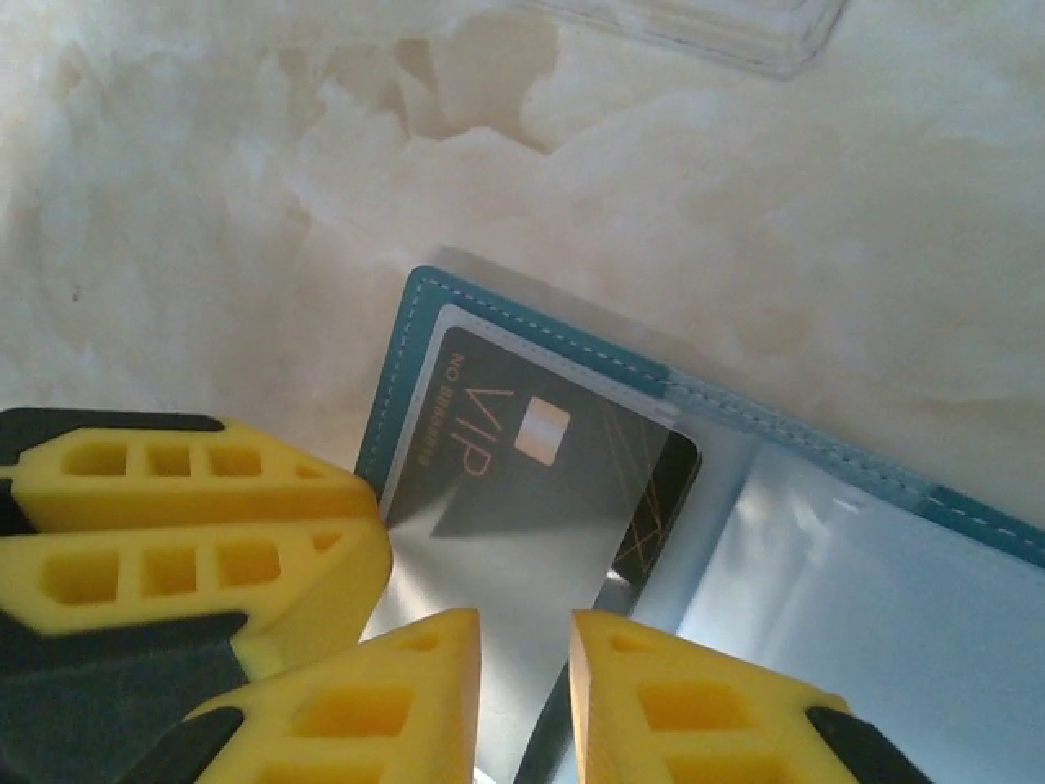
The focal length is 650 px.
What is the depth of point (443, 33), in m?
0.134
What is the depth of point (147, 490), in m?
0.113
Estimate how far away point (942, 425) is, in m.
0.099
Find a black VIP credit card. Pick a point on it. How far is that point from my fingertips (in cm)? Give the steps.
Where the fingertips would meet: at (527, 641), depth ≈ 9.3 cm
Black VIP credit card: at (524, 449), depth ≈ 12.5 cm
Ahead = object depth − fingertip depth = 12.5 − 9.3 = 3.2 cm
Right of the fingertips ≈ 0.0 cm
Down from the fingertips ≈ -2.5 cm
Distance = √(ahead² + right² + down²) = √(3.2² + 0.0² + (-2.5)²) = 4.1 cm
